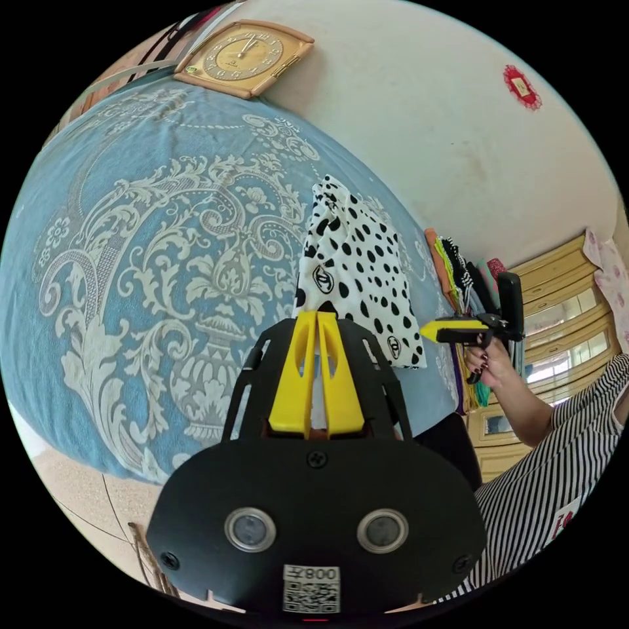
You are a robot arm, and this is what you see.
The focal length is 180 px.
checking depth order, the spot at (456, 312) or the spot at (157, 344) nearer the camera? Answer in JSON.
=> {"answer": "spot at (157, 344)"}
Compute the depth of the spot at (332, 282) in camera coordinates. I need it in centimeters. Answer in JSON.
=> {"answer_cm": 24.6}
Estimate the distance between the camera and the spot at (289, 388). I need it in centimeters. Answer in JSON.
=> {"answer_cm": 7.3}
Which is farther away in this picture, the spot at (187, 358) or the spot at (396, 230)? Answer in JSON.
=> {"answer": "spot at (396, 230)"}
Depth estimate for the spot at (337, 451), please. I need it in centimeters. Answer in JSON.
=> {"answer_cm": 4.8}
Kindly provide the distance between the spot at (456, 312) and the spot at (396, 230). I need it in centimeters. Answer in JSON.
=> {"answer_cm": 70.1}
